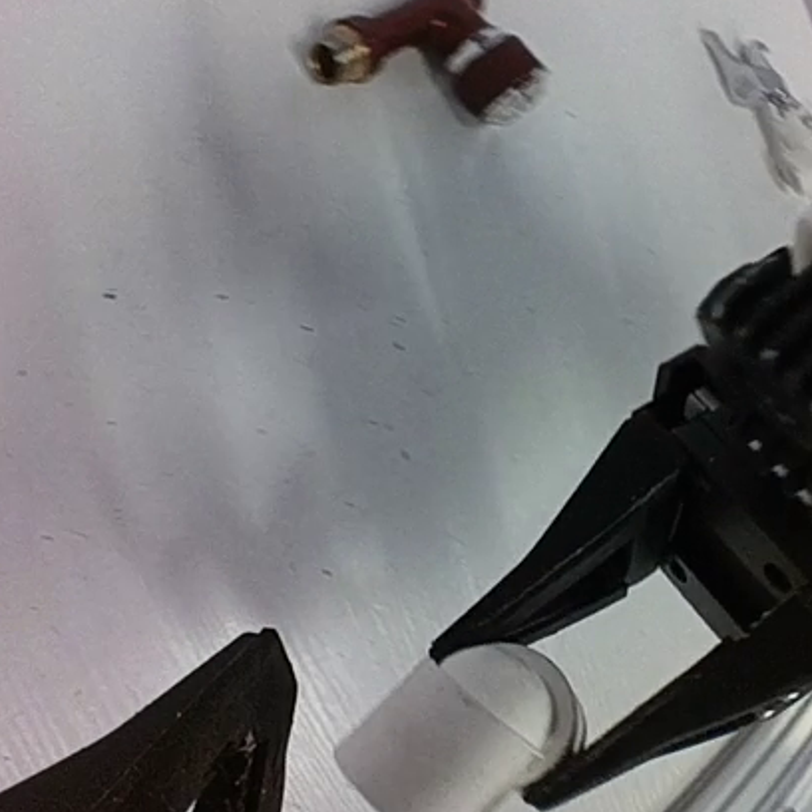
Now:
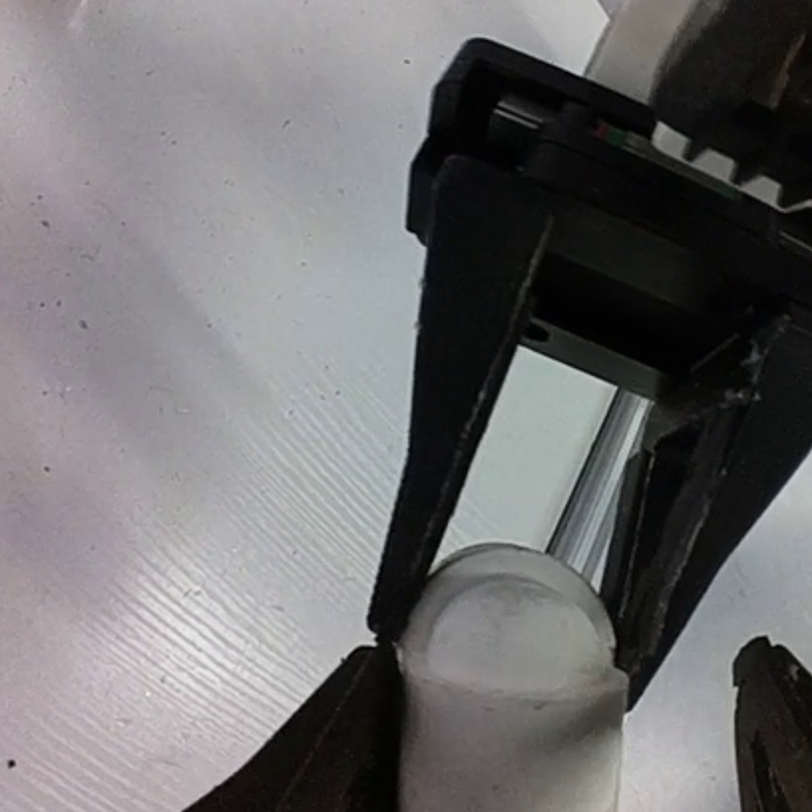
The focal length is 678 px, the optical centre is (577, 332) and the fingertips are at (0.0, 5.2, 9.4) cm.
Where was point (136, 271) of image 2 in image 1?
[463, 424]
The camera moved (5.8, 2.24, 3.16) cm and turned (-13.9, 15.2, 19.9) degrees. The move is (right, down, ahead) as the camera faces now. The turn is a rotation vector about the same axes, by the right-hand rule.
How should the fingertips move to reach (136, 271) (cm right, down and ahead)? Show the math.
Match in image 1: (463, 424)
Lens distortion: too large to triangulate
Depth by eye ~ 21.9 cm
Right of the camera ~ -16.7 cm
Down from the camera ~ -2.3 cm
Offset = (right, down, depth) - fingertips = (-16.7, -2.3, 21.9) - (0.0, 5.2, 9.4) = (-16.7, -7.5, 12.5) cm
Is that point where the fingertips would close? no
